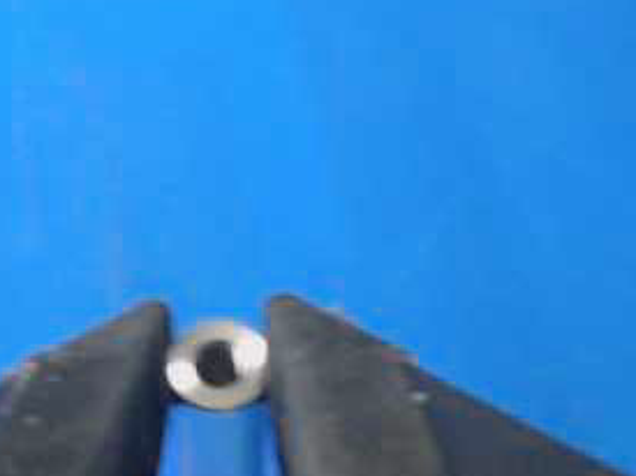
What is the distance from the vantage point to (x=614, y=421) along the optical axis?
26.1 centimetres

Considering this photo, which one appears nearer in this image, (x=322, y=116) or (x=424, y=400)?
(x=424, y=400)

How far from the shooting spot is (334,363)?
0.417 ft

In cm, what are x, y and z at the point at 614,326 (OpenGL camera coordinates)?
(5.3, -1.6, -27.2)

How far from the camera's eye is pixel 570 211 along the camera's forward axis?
285 mm

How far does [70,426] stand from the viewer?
10.9cm

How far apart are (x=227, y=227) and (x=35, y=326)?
40mm

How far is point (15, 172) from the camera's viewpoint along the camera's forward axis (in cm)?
27.7

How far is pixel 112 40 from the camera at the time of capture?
296 mm

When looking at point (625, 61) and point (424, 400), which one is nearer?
point (424, 400)

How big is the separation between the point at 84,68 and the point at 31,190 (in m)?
0.030

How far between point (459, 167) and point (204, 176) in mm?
48

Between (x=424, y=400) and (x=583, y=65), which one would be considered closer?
(x=424, y=400)

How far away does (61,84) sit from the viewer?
289mm

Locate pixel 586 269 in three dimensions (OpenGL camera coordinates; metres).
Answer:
(0.049, -0.006, -0.278)

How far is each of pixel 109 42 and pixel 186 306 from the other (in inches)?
2.44

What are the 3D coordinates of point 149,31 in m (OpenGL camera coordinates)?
(-0.034, 0.041, -0.298)

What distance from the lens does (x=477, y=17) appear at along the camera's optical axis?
30.8 centimetres

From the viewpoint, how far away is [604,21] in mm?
311

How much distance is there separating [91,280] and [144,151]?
3.0 centimetres
